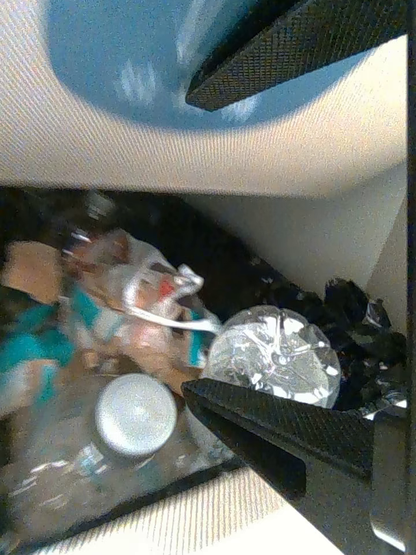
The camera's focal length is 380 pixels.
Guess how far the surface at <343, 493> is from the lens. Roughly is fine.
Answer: As far as I can tell, the surface at <343, 493> is 6 centimeters from the camera.
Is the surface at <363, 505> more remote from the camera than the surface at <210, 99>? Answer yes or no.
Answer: no
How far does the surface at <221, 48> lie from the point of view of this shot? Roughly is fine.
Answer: The camera sees the surface at <221, 48> at a depth of 10 centimeters.
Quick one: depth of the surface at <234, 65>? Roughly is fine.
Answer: The estimated depth of the surface at <234, 65> from the camera is 9 centimeters.
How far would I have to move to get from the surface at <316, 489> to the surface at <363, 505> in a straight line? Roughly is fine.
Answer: From the surface at <316, 489> to the surface at <363, 505> it is 1 centimeter.
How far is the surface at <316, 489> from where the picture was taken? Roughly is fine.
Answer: The z-distance from the camera to the surface at <316, 489> is 7 centimeters.
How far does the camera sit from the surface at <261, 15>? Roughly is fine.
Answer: The camera's distance to the surface at <261, 15> comes out to 9 centimeters.
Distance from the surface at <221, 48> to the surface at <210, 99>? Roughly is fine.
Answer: A straight line from the surface at <210, 99> to the surface at <221, 48> would be 2 centimeters long.
